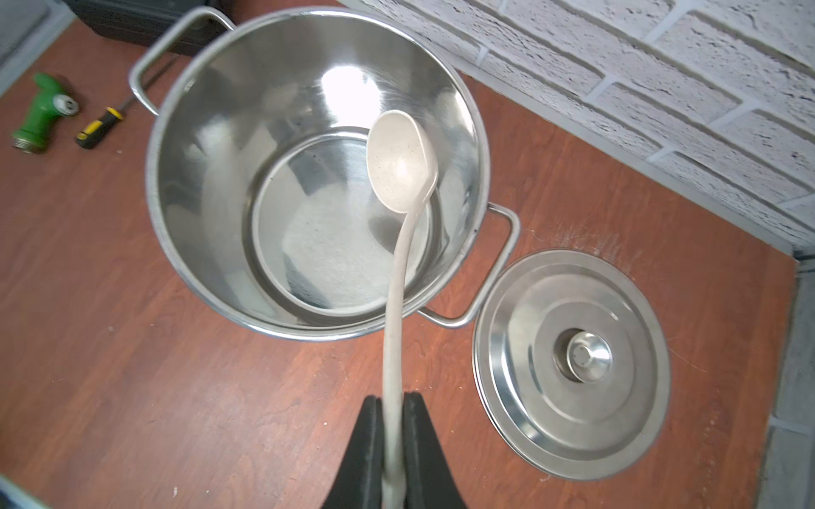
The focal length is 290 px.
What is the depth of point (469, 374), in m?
0.360
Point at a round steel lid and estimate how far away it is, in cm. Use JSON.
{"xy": [570, 350], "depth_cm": 34.9}
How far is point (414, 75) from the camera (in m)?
0.274
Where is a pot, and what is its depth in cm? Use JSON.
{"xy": [276, 228], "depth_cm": 36.9}
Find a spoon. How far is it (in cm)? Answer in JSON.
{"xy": [403, 165], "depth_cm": 25.9}
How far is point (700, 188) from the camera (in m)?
0.455
